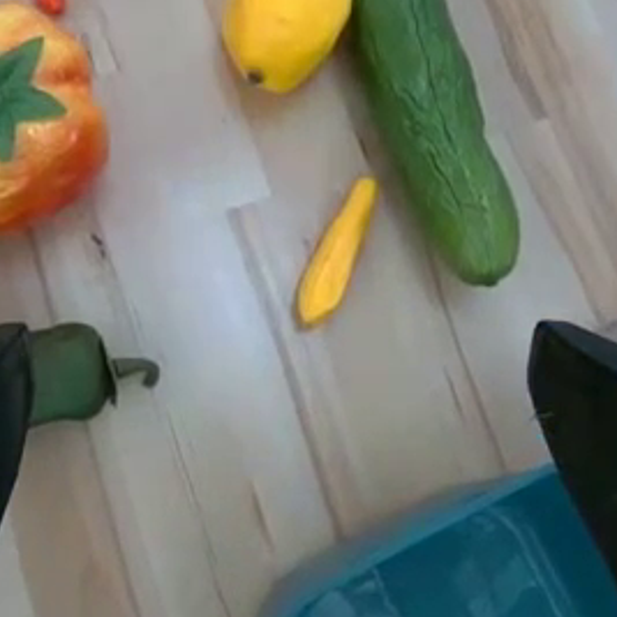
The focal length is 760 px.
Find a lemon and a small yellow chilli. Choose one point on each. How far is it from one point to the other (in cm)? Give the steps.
Lemon: pixel (287, 8), depth ≈ 28.5 cm
Small yellow chilli: pixel (336, 250), depth ≈ 29.5 cm
Gap in the image plane ≈ 9.4 cm
Depth gap = 29.5 - 28.5 = 1.0 cm
Straight-line distance = √(gap in the image plane² + depth gap²) = √(9.4² + 1.0²) = 9.5 cm
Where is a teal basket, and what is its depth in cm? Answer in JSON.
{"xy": [479, 562], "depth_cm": 27.8}
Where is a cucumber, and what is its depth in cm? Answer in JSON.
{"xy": [428, 84], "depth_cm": 29.1}
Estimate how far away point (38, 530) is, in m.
0.269
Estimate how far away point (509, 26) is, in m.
0.344
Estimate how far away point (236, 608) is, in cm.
26.9
